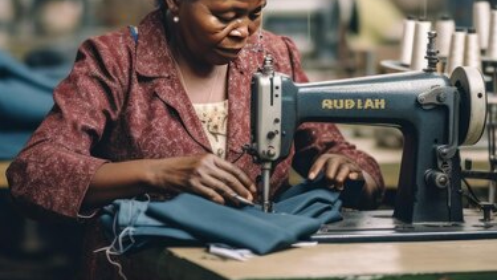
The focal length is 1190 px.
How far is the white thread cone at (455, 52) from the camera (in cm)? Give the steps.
Endpoints: (460, 29), (449, 74)
Physical size ≈ 11.2 cm
Size in pixels = √((460 − 449)² + (74 − 29)²) = 46 px
Depth = focal length × physical size ÷ size in pixels = 1190 × 11.2 ÷ 46 = 289.7 cm
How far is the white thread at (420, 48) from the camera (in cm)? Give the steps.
Endpoints: (424, 20), (417, 70)
Physical size ≈ 12.2 cm
Size in pixels = √((424 − 417)² + (70 − 20)²) = 50 px
Depth = focal length × physical size ÷ size in pixels = 1190 × 12.2 ÷ 50 = 290.4 cm
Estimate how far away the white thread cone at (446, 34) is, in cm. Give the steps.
Endpoints: (450, 17), (440, 55)
Physical size ≈ 9.7 cm
Size in pixels = √((450 − 440)² + (55 − 17)²) = 39 px
Depth = focal length × physical size ÷ size in pixels = 1190 × 9.7 ÷ 39 = 296.0 cm
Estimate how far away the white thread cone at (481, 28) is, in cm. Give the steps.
Endpoints: (484, 0), (482, 50)
Physical size ≈ 12.9 cm
Size in pixels = √((484 − 482)² + (50 − 0)²) = 50 px
Depth = focal length × physical size ÷ size in pixels = 1190 × 12.9 ÷ 50 = 307.0 cm
